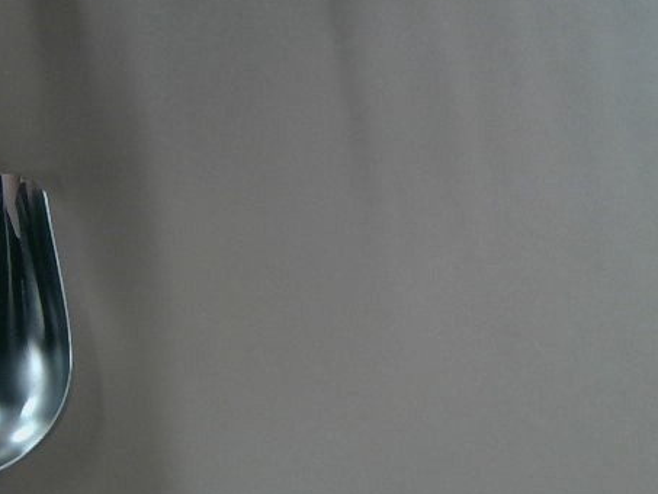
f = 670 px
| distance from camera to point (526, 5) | 37.2 cm. |
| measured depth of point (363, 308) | 36.0 cm. |
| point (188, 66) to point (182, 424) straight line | 19.0 cm. |
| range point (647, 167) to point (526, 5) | 11.1 cm. |
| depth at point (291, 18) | 36.2 cm. |
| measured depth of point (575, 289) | 36.9 cm. |
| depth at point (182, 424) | 35.1 cm. |
